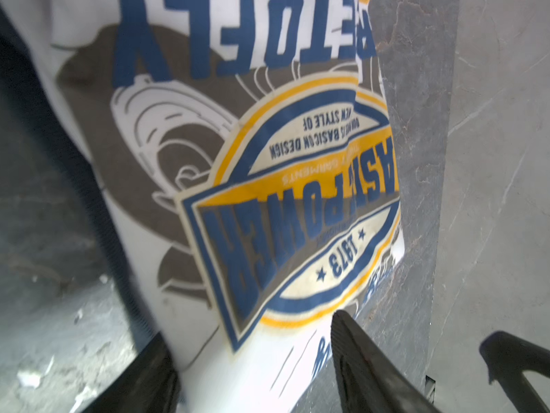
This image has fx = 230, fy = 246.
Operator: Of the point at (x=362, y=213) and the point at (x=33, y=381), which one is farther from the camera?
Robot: the point at (x=362, y=213)
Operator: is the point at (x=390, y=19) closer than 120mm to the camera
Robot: no
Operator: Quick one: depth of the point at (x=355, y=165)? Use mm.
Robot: 144mm
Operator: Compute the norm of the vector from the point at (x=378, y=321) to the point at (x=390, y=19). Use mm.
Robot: 312mm
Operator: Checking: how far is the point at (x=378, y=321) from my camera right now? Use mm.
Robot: 299mm
